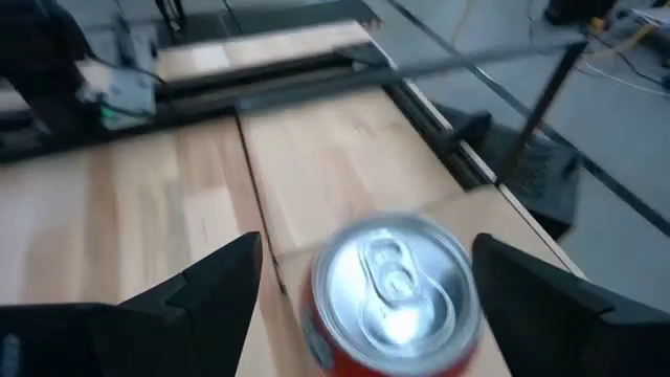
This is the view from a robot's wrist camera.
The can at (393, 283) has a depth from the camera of 4.8 in.
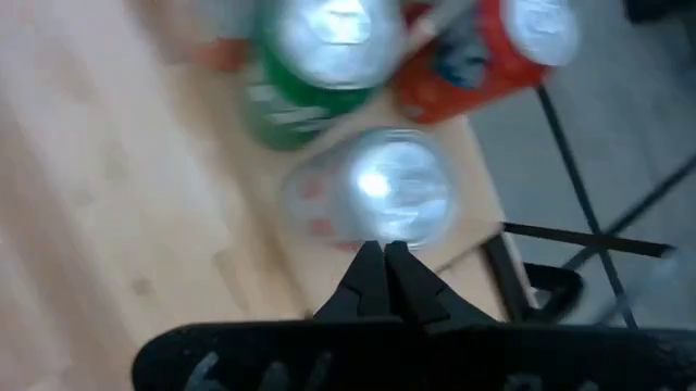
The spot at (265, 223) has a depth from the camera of 11.5 in.
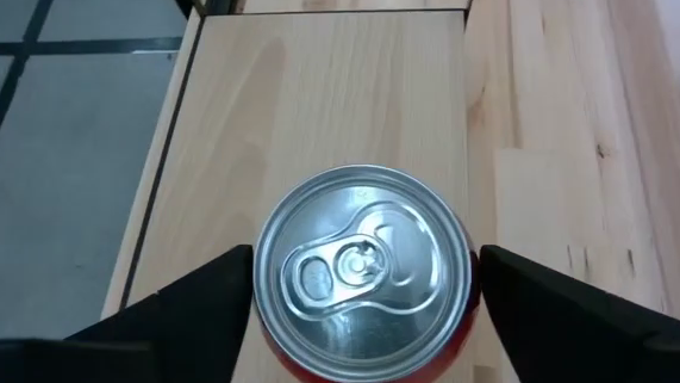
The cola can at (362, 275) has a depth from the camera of 3.7 in.
